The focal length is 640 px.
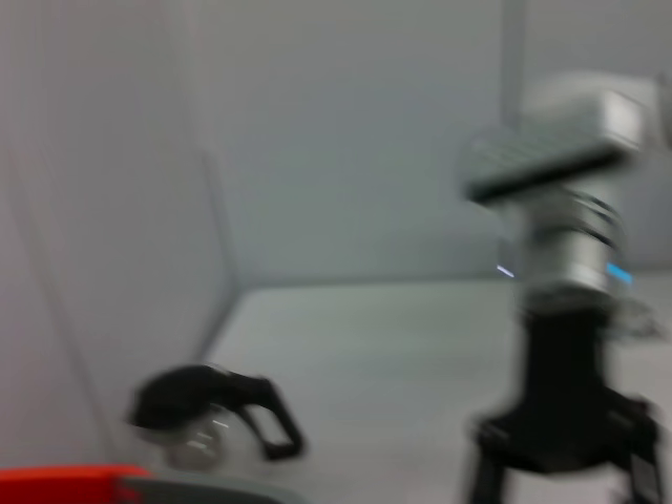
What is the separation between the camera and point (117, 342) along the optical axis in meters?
0.608

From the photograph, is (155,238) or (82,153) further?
(155,238)

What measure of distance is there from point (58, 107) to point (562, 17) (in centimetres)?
52.0

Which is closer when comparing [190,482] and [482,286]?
[190,482]

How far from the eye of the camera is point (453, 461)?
1.888 ft

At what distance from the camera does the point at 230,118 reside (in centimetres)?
81.6

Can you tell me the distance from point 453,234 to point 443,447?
0.323m

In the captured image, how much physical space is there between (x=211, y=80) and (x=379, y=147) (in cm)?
22.5

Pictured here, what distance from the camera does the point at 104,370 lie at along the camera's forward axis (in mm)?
585

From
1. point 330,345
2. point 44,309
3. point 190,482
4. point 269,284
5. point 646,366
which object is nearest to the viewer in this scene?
point 190,482

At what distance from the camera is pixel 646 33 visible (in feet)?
2.265

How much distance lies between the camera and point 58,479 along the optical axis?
370 mm

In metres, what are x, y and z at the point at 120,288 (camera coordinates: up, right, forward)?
(-0.031, -0.201, 0.619)

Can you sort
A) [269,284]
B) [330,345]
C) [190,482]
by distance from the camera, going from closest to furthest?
[190,482] → [330,345] → [269,284]

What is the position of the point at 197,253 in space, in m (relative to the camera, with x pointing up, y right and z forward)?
(0.003, -0.166, 0.809)

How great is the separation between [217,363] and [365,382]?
18.8cm

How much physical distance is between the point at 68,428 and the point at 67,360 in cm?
5.6

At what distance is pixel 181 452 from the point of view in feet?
1.742

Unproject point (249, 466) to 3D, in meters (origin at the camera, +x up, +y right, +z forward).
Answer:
(-0.198, -0.075, 0.604)

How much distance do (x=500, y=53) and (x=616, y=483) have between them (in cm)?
46.0

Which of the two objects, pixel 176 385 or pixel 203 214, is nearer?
pixel 176 385

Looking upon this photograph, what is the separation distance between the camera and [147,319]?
0.669 metres

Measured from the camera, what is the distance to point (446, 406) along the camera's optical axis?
2.090 ft
